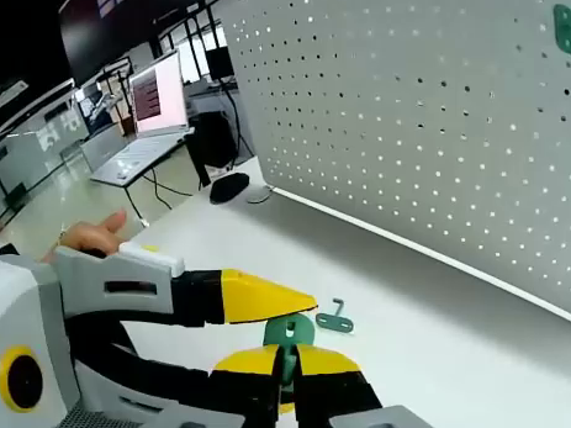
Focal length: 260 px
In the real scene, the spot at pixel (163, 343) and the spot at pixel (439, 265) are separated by 0.390 m, point to point.
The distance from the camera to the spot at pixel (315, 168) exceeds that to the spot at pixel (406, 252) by 0.069 m.
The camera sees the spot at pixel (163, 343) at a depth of 0.293 m.
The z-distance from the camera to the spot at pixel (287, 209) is 0.475 m.
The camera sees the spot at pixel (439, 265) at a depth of 0.308 m.
